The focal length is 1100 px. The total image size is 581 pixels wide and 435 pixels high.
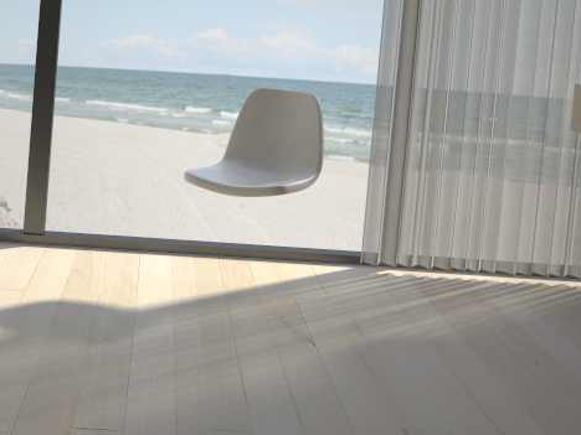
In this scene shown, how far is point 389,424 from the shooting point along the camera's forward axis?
2.67 m

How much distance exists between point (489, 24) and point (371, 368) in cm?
164

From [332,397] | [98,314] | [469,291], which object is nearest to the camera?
[332,397]

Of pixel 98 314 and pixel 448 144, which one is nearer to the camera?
pixel 98 314

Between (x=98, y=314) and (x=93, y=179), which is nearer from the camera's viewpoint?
(x=98, y=314)

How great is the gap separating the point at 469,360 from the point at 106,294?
1.16 meters

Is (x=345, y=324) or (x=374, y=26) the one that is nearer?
(x=345, y=324)

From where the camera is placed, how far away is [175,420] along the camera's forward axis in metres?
2.56

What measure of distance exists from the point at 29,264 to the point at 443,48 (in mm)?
1702

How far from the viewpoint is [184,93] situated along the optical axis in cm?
1432

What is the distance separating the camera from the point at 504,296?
402 centimetres

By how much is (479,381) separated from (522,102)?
146 cm

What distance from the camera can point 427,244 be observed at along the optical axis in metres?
4.21

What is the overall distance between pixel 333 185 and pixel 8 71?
4470mm

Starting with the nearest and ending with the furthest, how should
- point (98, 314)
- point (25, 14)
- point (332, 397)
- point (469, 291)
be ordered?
point (332, 397) → point (98, 314) → point (469, 291) → point (25, 14)

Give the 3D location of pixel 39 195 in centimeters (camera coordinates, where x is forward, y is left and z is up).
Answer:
(413, 94, 8)

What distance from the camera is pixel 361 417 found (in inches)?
106

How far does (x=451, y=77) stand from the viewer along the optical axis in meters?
4.14

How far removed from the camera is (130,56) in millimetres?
14140

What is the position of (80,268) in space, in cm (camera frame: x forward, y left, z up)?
(386, 73, -17)

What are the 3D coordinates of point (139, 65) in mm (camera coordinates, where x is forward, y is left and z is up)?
(14172, 1969, 1983)

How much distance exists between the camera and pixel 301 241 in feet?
48.3

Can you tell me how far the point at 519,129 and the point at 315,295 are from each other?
3.46 feet
